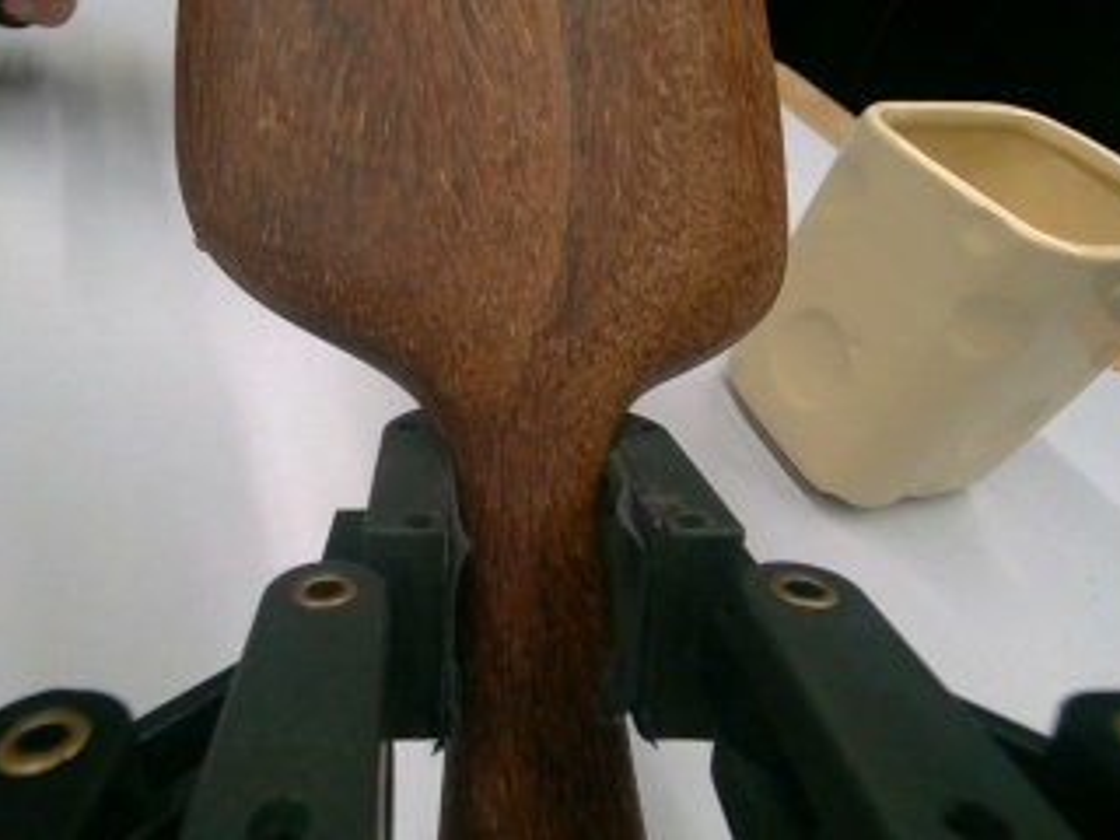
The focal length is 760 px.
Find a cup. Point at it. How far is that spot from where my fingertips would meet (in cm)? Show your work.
Where the fingertips would meet: at (513, 478), depth ≈ 11.2 cm
Cup: at (992, 250), depth ≈ 19.0 cm
Forward = object depth - fingertip depth = 19.0 - 11.2 = 7.8 cm
Right of the fingertips ≈ 12.7 cm
Down from the fingertips ≈ -5.2 cm
Straight-line distance = √(forward² + right² + down²) = √(7.8² + 12.7² + (-5.2)²) = 15.8 cm
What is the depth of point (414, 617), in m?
0.075
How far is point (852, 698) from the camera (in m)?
0.056
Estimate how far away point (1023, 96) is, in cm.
140.0
